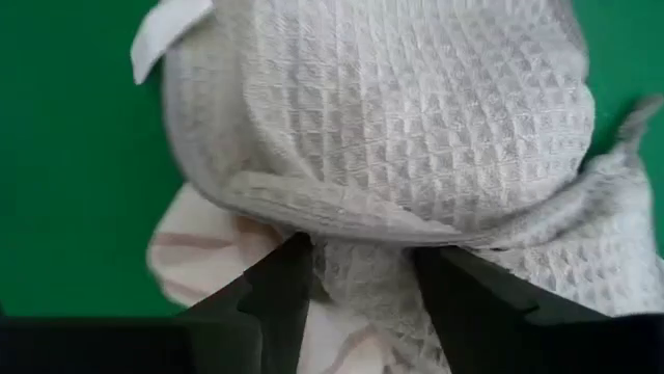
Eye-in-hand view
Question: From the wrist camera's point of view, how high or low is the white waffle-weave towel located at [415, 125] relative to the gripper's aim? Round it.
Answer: 4 centimetres up

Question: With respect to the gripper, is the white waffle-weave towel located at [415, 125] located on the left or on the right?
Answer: right

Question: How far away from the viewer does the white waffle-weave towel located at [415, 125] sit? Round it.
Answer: around 10 centimetres

